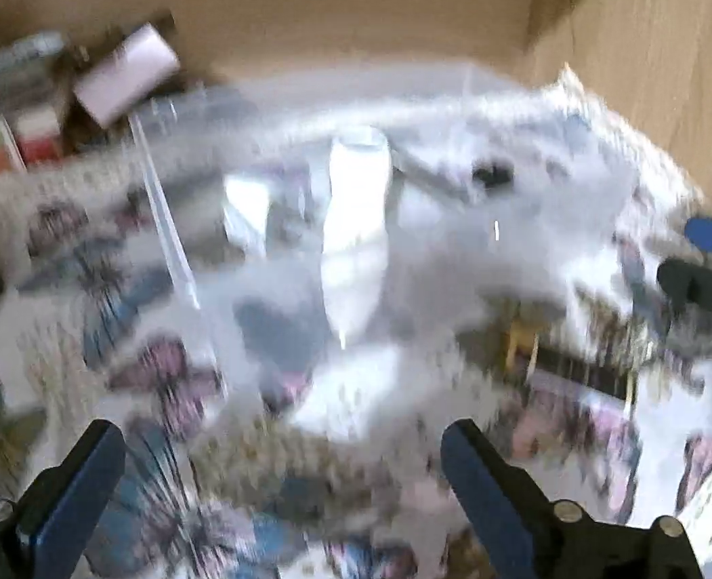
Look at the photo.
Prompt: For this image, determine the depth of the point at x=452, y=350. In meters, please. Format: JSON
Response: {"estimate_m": 0.192}

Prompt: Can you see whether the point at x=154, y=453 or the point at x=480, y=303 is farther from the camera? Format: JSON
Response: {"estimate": "point at x=480, y=303"}

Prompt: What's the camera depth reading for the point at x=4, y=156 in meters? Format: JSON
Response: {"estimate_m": 0.178}

